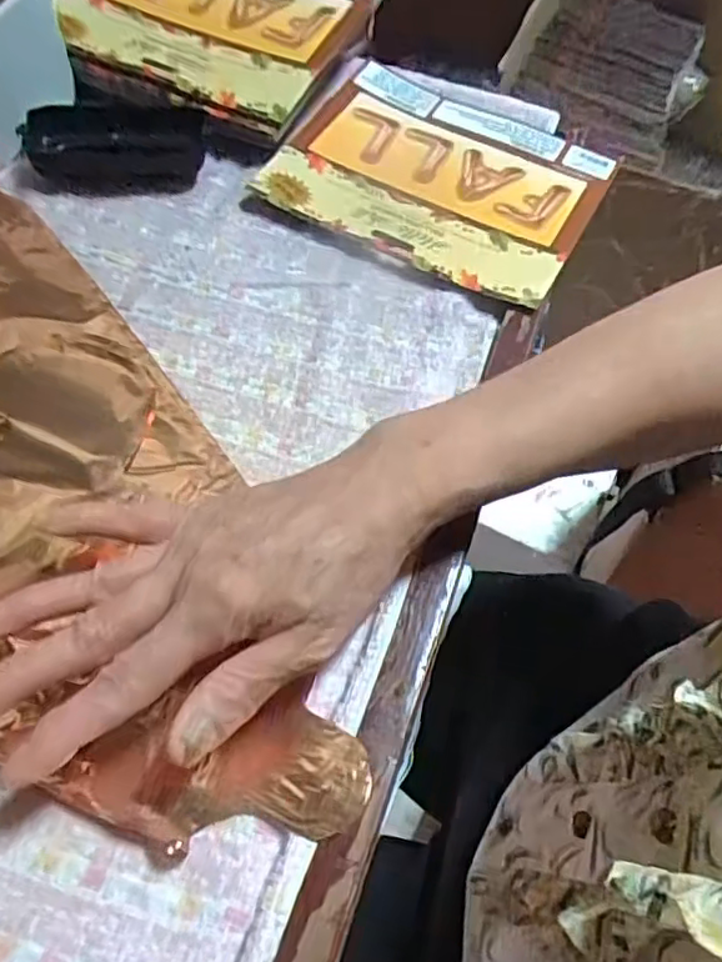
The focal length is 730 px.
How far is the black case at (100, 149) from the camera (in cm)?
45.9
